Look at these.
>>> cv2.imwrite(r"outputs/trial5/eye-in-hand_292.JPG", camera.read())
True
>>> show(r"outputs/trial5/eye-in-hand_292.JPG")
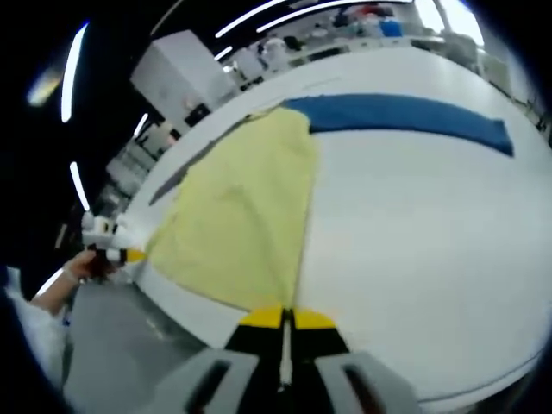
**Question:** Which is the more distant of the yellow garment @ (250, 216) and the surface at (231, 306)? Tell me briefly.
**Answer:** The yellow garment @ (250, 216), by depth.

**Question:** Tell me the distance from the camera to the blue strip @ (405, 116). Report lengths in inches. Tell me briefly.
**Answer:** It's 6.3 inches away.

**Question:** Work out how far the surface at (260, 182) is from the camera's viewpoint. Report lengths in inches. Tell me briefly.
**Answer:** The depth is 8.4 inches.

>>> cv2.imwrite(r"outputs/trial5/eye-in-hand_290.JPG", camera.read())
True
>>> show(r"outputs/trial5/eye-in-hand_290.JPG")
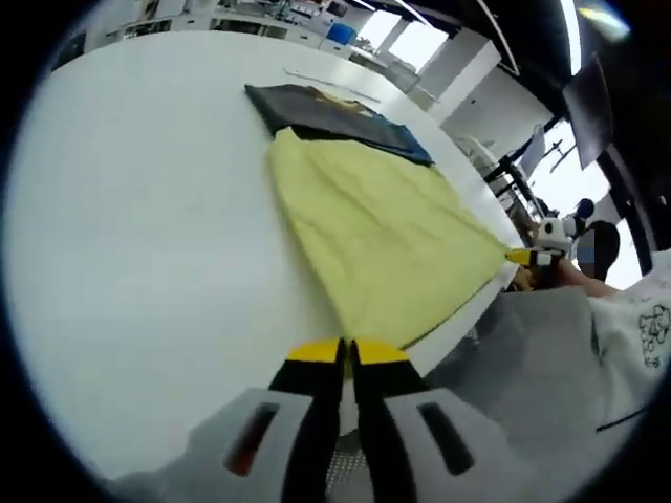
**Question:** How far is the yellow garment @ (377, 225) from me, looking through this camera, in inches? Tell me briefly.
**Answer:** Roughly 8.4 inches from the viewpoint.

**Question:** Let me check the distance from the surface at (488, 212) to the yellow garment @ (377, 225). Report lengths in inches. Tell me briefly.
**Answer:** Around 18.5 inches, point to point.

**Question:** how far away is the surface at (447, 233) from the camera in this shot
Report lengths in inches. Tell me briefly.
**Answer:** 11.1 inches from the camera.

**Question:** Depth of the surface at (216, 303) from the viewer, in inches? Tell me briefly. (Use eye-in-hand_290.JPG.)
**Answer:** Approximately 4.7 inches.

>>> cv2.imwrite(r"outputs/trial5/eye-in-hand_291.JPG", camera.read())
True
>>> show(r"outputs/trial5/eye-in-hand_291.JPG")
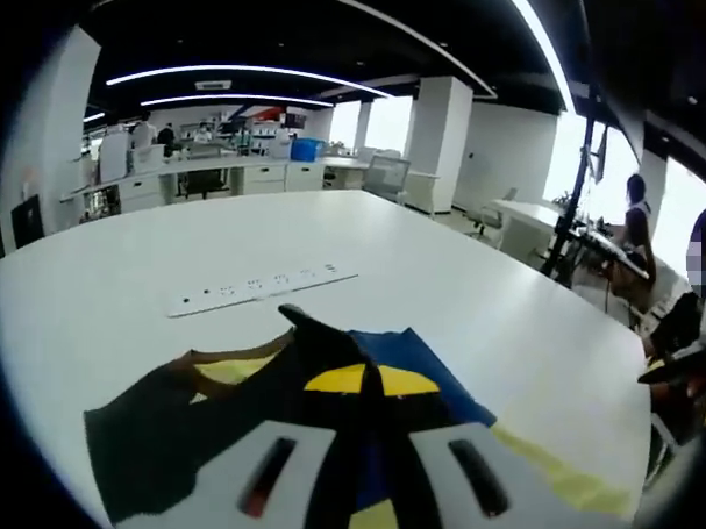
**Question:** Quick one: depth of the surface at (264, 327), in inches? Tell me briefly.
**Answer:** Looks like 10.4 inches.

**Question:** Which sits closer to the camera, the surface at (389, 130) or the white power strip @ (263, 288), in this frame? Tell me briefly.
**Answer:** That's the white power strip @ (263, 288).

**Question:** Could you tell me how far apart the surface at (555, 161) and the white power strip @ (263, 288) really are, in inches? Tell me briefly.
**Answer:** That's roughly 194.7 inches.

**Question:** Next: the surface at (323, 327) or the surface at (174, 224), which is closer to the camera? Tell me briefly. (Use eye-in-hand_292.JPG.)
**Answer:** The surface at (323, 327) is closest.

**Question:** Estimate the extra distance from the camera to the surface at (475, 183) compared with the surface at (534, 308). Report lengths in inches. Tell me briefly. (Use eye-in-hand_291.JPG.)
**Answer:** Around 155.9 inches deeper.

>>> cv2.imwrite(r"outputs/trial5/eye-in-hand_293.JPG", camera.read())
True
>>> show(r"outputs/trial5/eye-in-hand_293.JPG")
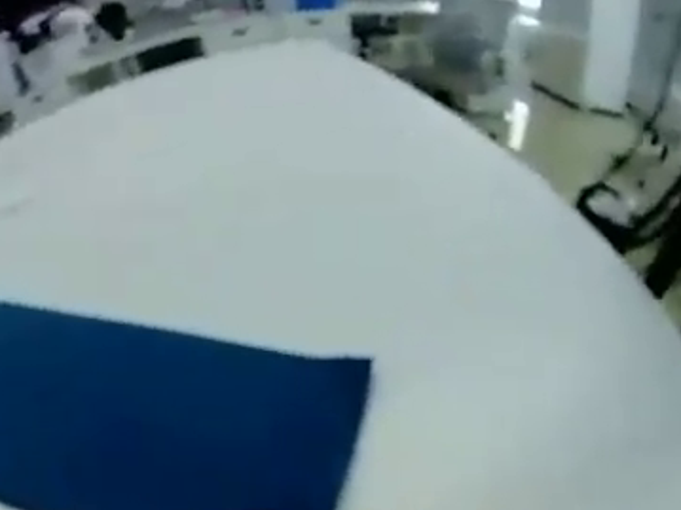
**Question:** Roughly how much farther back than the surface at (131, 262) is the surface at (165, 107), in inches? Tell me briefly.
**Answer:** 11.3 inches behind.

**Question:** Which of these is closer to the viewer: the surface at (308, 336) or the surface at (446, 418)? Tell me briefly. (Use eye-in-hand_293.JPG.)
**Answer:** Should be the surface at (446, 418).

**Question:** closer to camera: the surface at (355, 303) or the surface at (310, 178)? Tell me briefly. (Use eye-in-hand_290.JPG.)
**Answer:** The surface at (355, 303) sits closer.

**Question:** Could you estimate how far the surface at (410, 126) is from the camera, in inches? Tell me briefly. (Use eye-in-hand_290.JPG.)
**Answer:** Depth: 21.4 inches.

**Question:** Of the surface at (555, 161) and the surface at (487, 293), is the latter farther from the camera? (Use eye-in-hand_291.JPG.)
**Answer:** no

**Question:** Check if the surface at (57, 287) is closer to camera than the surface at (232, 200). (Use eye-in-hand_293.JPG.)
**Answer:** yes

